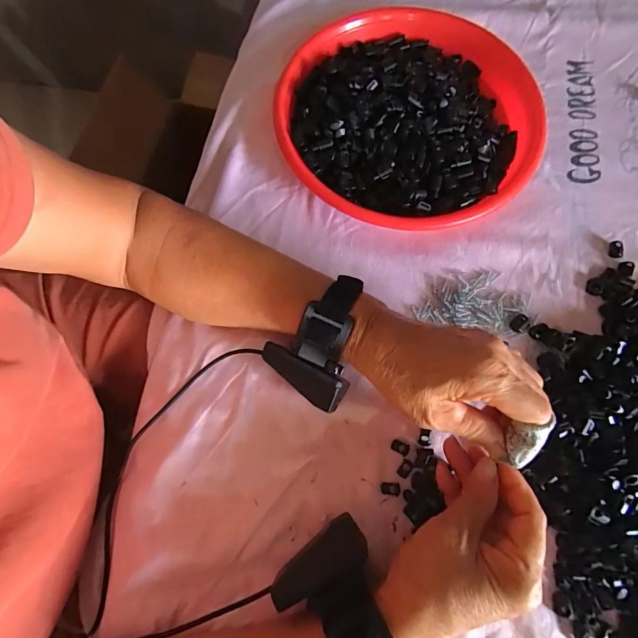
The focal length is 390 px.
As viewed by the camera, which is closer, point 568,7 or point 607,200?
point 607,200

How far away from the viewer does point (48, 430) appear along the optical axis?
0.288 m

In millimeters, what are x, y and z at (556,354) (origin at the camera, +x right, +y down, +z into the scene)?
(203, 30, 333)

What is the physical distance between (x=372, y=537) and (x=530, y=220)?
0.315 m

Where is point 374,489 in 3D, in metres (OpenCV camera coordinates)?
(0.044, 0.136, 0.310)

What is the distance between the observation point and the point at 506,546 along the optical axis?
24.3cm

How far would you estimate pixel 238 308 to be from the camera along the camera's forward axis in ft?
0.969

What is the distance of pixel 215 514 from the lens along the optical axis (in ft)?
0.981

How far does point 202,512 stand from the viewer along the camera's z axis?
11.81 inches

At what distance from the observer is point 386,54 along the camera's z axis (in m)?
0.411

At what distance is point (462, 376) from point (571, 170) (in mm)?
289

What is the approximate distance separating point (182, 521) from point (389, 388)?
0.188 m

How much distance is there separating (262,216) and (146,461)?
0.238 metres

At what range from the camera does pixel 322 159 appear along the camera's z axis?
1.196 feet

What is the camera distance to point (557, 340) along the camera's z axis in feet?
1.104

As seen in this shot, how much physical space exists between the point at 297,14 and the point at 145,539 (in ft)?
1.744

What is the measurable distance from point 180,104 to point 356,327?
701 mm

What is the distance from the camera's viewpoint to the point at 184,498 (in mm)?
305

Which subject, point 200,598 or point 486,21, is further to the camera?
point 486,21

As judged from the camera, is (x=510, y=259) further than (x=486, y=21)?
No

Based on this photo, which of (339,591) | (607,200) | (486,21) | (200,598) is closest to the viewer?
(339,591)

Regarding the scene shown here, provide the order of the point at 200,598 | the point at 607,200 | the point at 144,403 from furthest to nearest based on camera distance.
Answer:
the point at 607,200
the point at 144,403
the point at 200,598

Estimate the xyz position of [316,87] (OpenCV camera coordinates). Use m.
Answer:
(-0.002, -0.224, 0.377)
